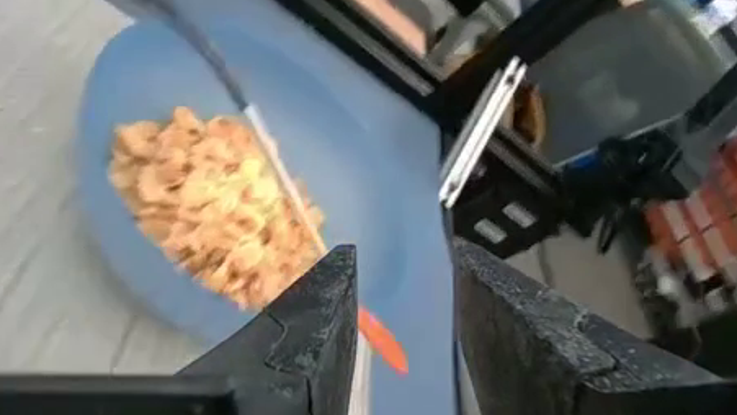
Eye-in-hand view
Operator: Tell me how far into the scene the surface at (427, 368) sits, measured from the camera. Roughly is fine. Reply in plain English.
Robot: By my estimate, the surface at (427, 368) is 14 inches from the camera.
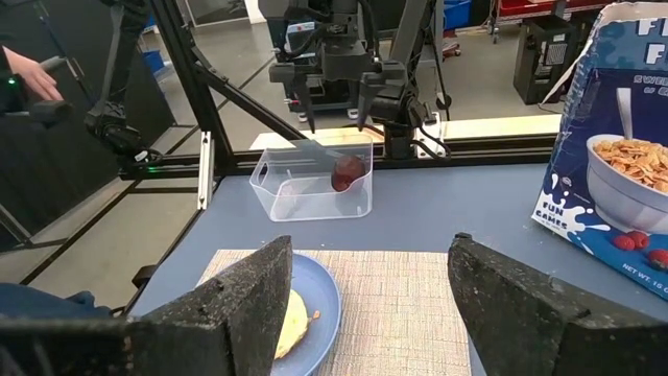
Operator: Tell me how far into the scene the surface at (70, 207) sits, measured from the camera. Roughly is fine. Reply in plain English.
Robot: By my estimate, the surface at (70, 207) is 91 inches from the camera.
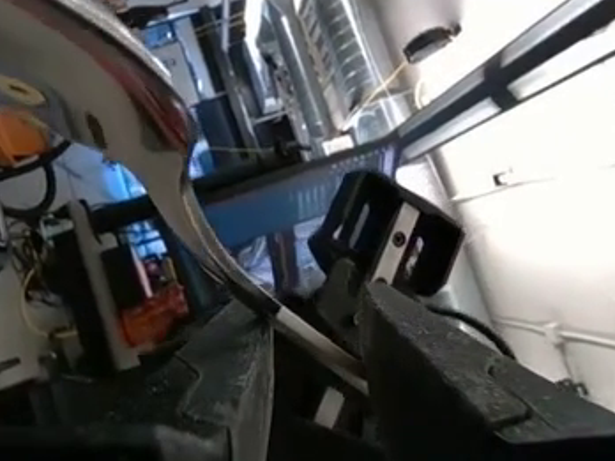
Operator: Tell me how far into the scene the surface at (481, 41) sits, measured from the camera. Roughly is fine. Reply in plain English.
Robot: By my estimate, the surface at (481, 41) is 121 inches from the camera.
